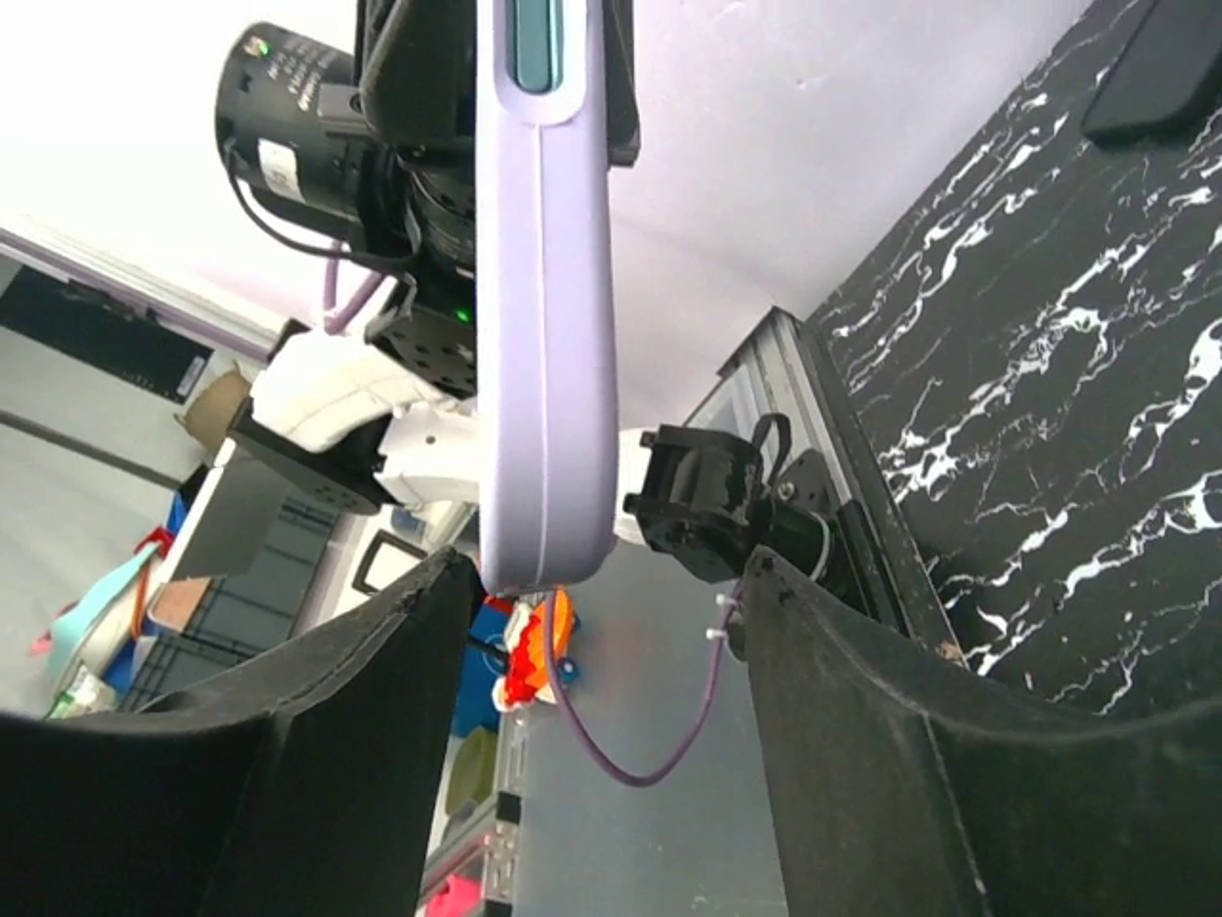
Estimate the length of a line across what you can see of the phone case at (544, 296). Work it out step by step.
Physical span ~ 1.2 cm
Endpoints: (475, 297), (611, 296)
Span in pixels = sqrt((611 - 475)**2 + (297 - 296)**2) = 136 px
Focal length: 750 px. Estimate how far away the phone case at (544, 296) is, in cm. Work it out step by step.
Depth = focal length * physical span / span in pixels = 750 * 1.2 / 136 = 6.6 cm
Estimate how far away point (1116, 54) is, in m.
0.486
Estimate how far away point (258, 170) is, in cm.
26.5
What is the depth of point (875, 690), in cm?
7.9
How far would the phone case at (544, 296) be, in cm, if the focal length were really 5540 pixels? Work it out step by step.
Depth = focal length * physical span / span in pixels = 5540 * 1.2 / 136 = 48.9 cm
